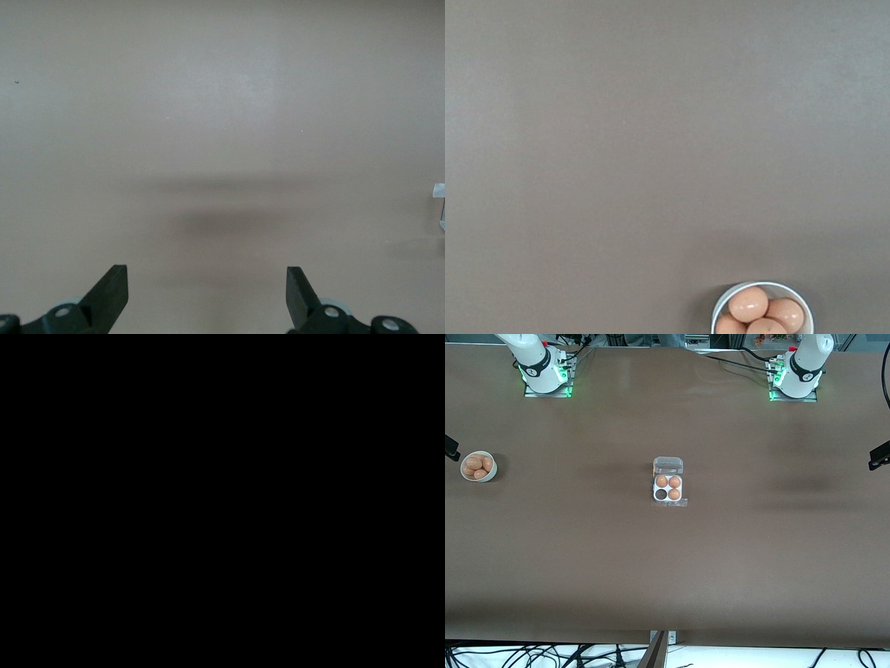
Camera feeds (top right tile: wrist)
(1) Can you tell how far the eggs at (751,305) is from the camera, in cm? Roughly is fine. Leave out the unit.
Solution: 53
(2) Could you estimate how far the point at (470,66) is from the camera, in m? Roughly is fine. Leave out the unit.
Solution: 0.53
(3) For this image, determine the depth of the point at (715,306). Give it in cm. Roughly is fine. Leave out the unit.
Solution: 55
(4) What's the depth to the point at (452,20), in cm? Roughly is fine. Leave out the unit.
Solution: 52
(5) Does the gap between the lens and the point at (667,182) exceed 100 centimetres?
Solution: no
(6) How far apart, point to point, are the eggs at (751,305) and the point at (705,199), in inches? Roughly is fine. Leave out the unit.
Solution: 5
